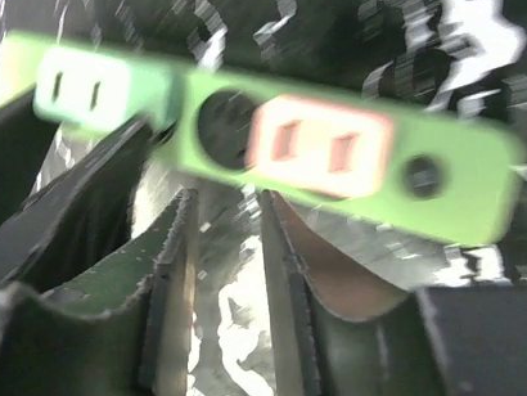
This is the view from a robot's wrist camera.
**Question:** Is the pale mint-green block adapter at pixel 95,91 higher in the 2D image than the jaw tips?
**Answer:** Yes.

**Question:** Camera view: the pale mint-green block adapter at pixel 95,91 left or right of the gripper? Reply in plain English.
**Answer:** Should be left.

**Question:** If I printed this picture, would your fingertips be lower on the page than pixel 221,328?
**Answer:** No.

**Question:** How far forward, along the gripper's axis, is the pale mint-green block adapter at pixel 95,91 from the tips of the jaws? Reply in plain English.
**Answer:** That'd be 49 mm.

